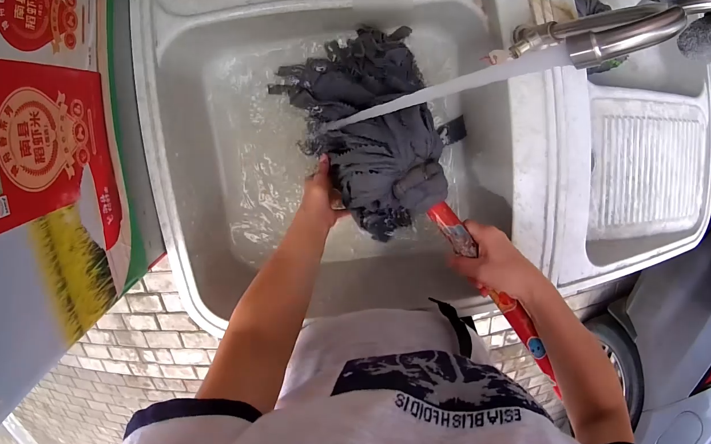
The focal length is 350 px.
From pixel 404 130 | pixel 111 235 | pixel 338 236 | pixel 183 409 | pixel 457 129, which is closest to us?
pixel 183 409

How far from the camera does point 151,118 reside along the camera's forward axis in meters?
0.39

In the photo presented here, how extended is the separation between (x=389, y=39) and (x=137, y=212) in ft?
1.55

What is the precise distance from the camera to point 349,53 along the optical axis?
0.54 metres

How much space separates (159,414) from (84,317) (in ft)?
0.41

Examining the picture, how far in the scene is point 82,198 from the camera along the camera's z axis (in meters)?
0.26

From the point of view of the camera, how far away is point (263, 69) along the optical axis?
543mm

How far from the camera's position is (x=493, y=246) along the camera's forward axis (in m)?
0.39

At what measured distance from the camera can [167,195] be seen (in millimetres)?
418

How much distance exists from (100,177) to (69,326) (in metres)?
0.16

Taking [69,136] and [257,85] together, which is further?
[257,85]

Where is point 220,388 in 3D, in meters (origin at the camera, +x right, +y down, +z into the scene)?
(-0.112, 0.143, 0.261)

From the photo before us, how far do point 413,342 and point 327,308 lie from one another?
18.6 cm

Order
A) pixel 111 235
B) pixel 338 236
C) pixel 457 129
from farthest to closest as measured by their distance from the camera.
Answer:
pixel 338 236
pixel 457 129
pixel 111 235

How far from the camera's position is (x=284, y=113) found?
0.57 metres

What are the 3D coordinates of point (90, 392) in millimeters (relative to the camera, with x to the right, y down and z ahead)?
(-1423, 969, 1363)

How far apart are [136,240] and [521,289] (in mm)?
448

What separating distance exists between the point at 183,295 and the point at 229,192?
0.696 ft

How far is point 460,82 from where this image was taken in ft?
0.83

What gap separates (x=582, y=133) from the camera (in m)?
0.44

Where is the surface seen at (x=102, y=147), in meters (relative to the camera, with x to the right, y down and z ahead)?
(-0.271, -0.079, 0.302)
